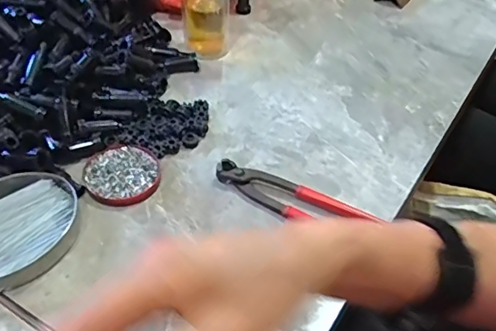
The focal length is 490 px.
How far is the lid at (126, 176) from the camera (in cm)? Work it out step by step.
Endpoints: (81, 176), (161, 176)
Real span ≈ 8.7 cm
Span in the image = 161 − 81 = 80 px
Distance from the camera = focal length × real span ÷ span in the image = 490 × 8.7 ÷ 80 = 53.3 cm
